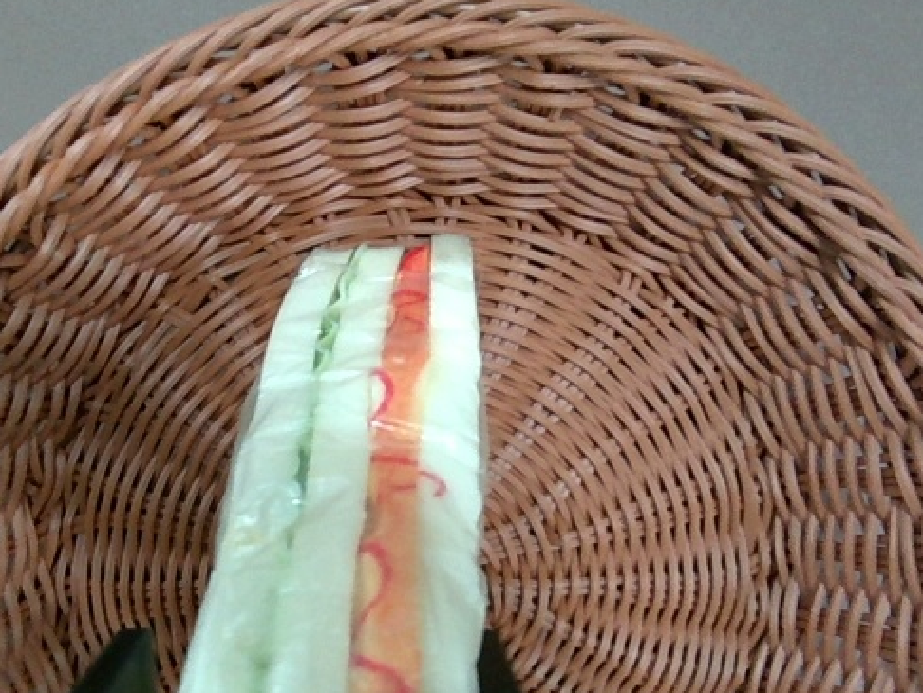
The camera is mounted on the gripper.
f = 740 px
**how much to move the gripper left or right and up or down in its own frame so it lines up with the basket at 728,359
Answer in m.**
0.118 m to the right; 0.061 m up.

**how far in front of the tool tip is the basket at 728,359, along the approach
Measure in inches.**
2.4 in.

